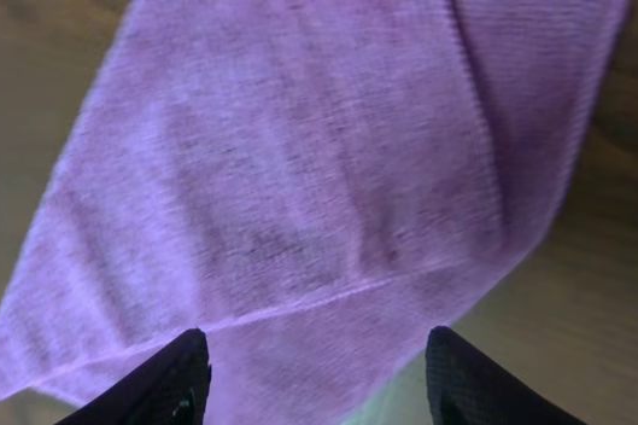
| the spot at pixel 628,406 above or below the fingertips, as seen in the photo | below |
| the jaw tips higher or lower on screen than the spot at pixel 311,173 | lower |
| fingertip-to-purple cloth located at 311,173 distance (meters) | 0.075 |
